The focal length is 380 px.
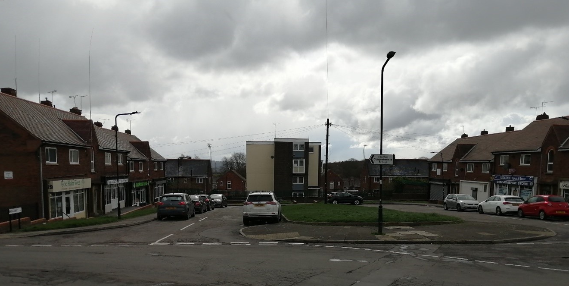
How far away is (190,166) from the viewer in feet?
256

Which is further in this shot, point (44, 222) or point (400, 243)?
point (44, 222)

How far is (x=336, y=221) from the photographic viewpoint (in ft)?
59.2

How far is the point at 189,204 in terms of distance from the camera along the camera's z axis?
25023 mm

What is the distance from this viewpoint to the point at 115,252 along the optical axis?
1197 centimetres

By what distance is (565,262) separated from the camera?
9.98m

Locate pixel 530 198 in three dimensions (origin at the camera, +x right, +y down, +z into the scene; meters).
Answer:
(15.71, 3.52, 24.32)

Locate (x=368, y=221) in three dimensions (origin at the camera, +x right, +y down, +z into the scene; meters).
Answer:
(3.89, 3.63, 17.57)

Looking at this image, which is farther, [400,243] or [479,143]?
[479,143]

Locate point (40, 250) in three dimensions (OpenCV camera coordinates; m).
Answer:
(-7.95, 3.49, 12.45)

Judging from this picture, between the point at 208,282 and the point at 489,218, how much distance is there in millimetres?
21331

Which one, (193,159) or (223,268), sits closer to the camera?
(223,268)

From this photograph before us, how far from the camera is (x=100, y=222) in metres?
21.0

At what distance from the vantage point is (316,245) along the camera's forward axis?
1318cm

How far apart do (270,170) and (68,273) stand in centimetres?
5477

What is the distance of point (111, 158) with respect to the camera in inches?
1428

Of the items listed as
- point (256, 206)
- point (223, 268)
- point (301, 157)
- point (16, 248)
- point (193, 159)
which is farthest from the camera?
point (193, 159)

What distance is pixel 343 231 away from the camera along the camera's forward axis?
15.6 metres

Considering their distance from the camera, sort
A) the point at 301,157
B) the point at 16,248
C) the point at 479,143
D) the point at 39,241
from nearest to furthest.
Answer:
1. the point at 16,248
2. the point at 39,241
3. the point at 479,143
4. the point at 301,157

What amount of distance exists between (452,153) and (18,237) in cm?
5163

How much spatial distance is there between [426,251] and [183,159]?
2813 inches

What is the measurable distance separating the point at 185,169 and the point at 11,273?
70.2m

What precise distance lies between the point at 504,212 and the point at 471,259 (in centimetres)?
1936
